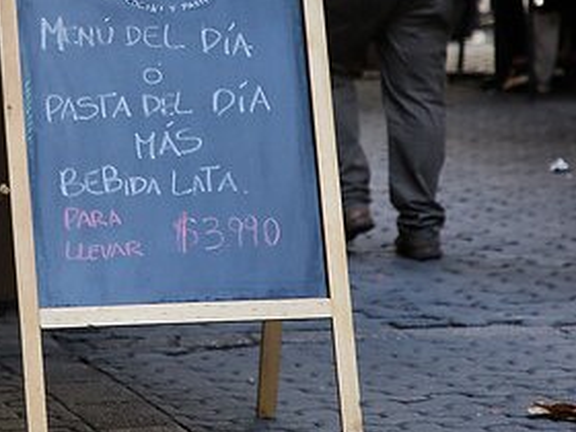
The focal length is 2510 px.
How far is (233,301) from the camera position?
20.9 feet

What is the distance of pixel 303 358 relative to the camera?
7.71 m

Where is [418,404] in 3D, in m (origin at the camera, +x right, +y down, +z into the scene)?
(0.36, 0.52, 7.08)

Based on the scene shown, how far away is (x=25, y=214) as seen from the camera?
6.17 m

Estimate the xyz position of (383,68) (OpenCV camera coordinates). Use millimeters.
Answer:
(361, -556, 9528)

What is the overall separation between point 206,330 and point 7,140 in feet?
6.72

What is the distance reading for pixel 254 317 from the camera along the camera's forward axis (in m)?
6.35

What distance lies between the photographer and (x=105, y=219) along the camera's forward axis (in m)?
6.32

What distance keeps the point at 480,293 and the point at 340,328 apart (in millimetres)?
2512

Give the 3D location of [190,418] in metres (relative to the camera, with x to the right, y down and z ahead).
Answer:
(-0.27, 0.55, 6.88)

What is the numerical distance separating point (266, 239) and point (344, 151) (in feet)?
10.7

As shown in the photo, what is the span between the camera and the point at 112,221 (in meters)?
6.32

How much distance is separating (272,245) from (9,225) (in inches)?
27.2

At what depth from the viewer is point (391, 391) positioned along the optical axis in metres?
7.24

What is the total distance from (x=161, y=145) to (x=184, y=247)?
0.91 ft

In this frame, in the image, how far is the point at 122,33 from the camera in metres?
6.46

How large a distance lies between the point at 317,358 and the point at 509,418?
3.18 ft

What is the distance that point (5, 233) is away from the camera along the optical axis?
651 cm
